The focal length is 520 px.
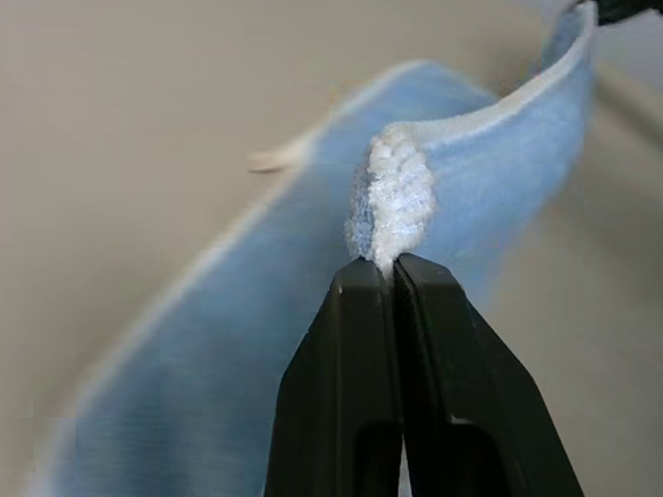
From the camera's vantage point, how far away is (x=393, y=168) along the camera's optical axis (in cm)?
10.9

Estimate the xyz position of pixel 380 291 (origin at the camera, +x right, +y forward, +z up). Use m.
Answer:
(0.007, 0.077, -0.006)

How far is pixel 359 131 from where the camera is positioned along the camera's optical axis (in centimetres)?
33.6

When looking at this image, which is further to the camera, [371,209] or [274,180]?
[274,180]

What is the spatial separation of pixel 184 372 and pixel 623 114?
54.6 cm

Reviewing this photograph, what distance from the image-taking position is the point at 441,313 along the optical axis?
0.241 feet

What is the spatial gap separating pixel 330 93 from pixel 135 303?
0.732ft

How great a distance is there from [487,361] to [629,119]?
57.9cm

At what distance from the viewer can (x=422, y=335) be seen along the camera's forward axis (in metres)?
0.070

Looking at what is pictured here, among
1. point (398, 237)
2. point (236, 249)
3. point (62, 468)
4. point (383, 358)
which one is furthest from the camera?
point (236, 249)

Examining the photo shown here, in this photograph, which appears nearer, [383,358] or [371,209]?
[383,358]

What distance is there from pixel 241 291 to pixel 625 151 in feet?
1.343

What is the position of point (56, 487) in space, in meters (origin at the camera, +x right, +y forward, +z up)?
(-0.082, 0.155, -0.071)

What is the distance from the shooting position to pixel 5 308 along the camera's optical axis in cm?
19.1

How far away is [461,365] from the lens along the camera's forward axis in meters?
0.065

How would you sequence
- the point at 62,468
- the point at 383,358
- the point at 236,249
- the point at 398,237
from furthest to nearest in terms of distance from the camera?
the point at 236,249
the point at 62,468
the point at 398,237
the point at 383,358

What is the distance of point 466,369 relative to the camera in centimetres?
6.5

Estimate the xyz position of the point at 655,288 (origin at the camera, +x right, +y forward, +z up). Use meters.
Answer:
(0.203, 0.325, -0.025)

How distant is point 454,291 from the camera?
78 mm

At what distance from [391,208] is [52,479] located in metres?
0.134

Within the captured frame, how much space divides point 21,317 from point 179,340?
5.7 cm

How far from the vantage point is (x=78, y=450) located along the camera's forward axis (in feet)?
0.535
